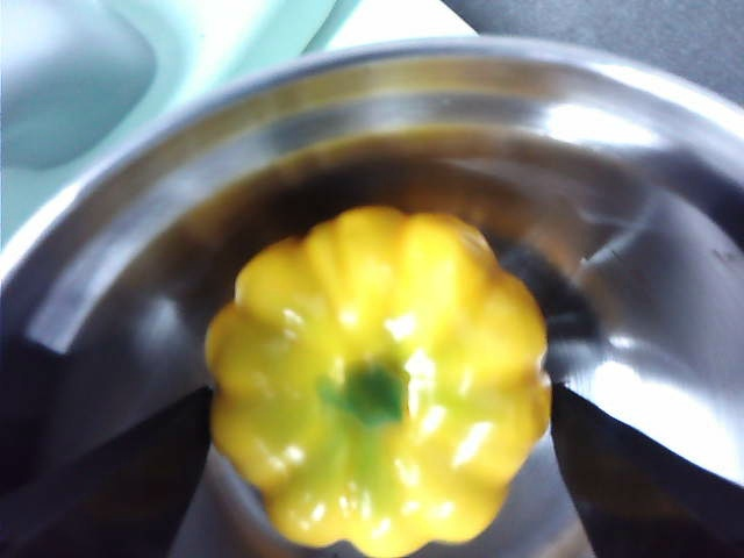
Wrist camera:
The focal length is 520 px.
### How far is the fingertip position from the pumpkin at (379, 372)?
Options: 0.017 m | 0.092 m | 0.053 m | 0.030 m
0.030 m

